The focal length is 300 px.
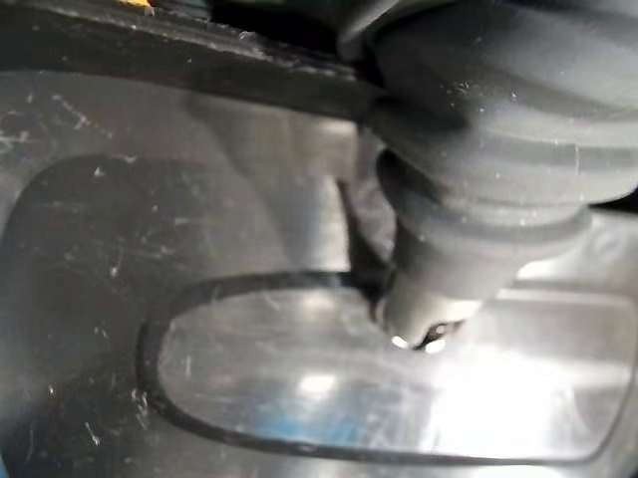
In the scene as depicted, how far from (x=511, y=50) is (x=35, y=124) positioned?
0.448 ft

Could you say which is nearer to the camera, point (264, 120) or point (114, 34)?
point (114, 34)

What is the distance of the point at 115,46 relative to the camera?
0.07m

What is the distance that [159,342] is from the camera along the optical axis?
112mm

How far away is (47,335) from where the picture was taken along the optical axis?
0.351 ft

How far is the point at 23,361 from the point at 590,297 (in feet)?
0.73

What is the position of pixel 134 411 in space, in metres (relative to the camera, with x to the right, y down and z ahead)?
(-0.073, 0.061, 0.113)

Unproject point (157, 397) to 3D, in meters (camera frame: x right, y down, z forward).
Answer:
(-0.065, 0.056, 0.113)

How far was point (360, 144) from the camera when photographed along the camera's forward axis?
0.11m

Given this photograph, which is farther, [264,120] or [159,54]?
[264,120]

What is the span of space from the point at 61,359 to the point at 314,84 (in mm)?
128

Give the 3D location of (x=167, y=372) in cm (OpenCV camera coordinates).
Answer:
(-6.1, 4.7, 11.3)

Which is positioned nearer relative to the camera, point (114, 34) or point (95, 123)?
point (114, 34)

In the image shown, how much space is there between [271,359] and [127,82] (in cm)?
10.9

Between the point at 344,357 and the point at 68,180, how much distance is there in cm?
11.7

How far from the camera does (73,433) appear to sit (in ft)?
0.37

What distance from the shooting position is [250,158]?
0.11 metres

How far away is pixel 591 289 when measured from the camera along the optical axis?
0.423 ft

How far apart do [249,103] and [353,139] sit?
3.7 centimetres

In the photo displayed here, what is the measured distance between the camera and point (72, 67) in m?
0.09

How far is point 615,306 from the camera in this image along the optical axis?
0.13 meters
